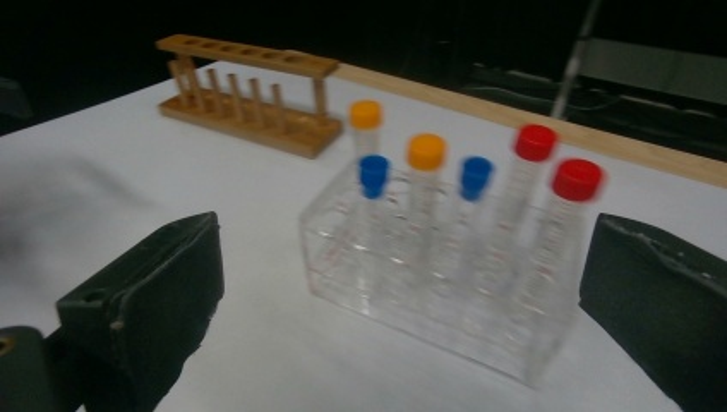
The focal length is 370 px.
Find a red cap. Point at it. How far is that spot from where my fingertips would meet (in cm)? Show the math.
Where the fingertips would meet: at (392, 227), depth ≈ 11.2 cm
Red cap: at (576, 181), depth ≈ 16.0 cm
Ahead = object depth − fingertip depth = 16.0 − 11.2 = 4.8 cm
Right of the fingertips ≈ 8.4 cm
Down from the fingertips ≈ -1.7 cm
Straight-line distance = √(ahead² + right² + down²) = √(4.8² + 8.4² + (-1.7)²) = 9.8 cm
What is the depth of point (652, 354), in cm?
7.2
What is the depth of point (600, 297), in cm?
8.3
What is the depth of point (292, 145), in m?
0.402
